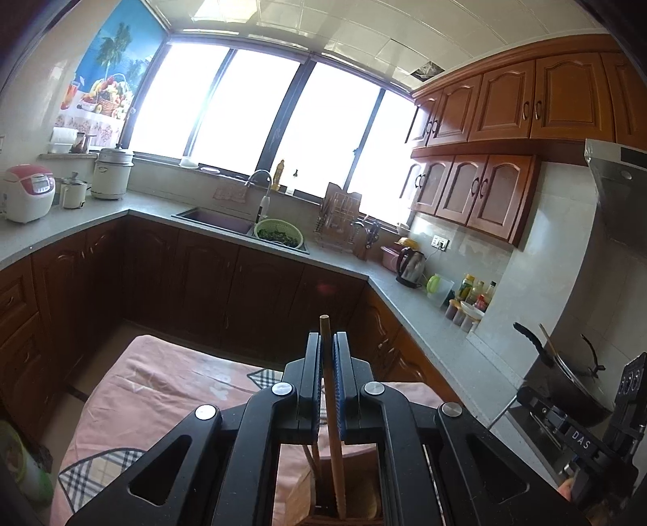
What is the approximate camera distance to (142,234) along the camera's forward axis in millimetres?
1138

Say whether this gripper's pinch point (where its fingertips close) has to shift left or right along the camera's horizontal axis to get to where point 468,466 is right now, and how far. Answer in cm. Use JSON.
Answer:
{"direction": "right", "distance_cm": 3.7}

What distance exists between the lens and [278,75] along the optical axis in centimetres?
157.2

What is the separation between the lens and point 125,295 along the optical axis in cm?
122.4

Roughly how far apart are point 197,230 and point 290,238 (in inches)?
24.33

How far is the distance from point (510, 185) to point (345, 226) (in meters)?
1.205

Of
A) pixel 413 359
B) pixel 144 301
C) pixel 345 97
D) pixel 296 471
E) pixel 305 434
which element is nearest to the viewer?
pixel 305 434

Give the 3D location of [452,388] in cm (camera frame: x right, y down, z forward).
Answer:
(38.3, 33.1, 63.7)

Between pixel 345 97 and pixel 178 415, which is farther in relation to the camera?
pixel 345 97

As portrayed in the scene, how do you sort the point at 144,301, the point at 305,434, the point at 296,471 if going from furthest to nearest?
the point at 144,301 > the point at 296,471 > the point at 305,434

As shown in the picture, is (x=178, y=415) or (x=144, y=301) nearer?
(x=178, y=415)

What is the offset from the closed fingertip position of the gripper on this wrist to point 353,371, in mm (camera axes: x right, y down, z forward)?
(11, 0, -40)

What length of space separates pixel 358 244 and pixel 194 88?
1.893 m

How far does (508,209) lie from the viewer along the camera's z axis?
910 mm

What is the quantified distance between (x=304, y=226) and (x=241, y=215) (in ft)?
1.591

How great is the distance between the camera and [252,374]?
0.475 meters

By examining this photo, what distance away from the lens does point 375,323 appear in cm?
127.0

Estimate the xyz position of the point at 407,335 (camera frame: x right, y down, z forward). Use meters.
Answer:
(0.336, 0.237, 0.974)

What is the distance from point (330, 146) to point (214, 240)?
127.9 centimetres

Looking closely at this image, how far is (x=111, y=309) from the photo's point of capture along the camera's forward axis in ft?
3.804

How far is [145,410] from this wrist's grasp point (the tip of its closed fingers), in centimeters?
36.0

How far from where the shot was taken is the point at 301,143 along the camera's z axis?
1864 mm

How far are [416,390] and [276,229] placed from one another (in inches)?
52.17

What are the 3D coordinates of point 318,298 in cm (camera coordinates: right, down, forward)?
(-2.5, 12.4, 145.5)

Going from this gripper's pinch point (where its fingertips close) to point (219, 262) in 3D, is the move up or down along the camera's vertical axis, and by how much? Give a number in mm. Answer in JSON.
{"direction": "up", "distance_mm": 108}

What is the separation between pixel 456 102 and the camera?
1184 mm

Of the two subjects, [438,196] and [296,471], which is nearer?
[296,471]
